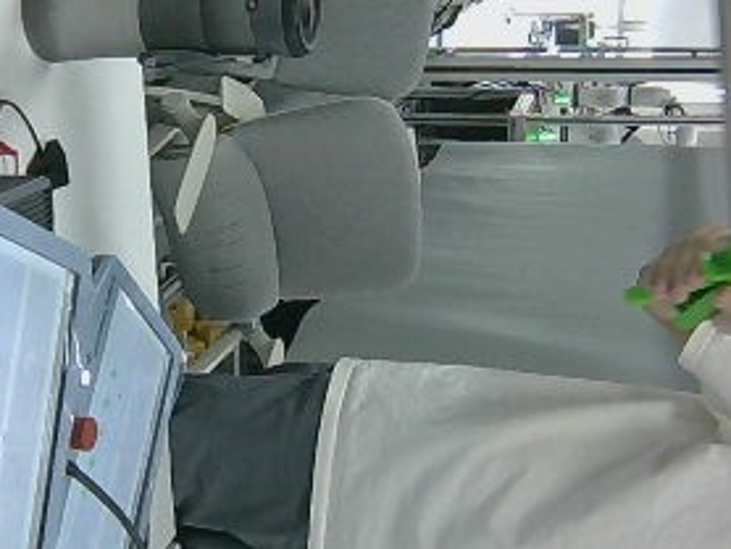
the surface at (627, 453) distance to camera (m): 1.28
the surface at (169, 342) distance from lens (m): 1.11
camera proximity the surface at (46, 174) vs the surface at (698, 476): surface at (46, 174)
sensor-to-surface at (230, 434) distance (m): 1.34
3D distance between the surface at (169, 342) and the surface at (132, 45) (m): 0.28
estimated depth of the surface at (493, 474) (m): 1.29
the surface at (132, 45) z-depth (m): 1.02
